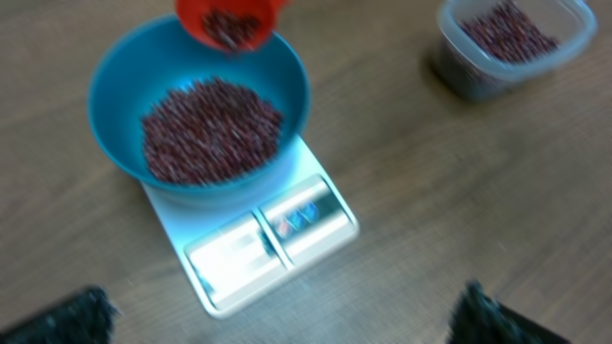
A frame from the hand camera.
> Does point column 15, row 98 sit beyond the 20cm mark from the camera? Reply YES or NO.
YES
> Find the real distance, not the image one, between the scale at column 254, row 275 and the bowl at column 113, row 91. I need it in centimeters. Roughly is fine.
~19cm
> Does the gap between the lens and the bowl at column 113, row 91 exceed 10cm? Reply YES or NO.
YES
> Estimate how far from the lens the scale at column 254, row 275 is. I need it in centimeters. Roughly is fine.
~30cm
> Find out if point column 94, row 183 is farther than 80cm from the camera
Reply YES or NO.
NO
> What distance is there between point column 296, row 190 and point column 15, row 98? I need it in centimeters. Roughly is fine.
~32cm
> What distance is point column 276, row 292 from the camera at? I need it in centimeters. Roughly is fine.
~31cm
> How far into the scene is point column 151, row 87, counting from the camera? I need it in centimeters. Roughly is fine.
~33cm
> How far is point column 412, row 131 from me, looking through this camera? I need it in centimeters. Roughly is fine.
~40cm
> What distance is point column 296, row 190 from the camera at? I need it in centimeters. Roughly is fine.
~33cm
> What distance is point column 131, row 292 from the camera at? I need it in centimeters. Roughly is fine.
~30cm
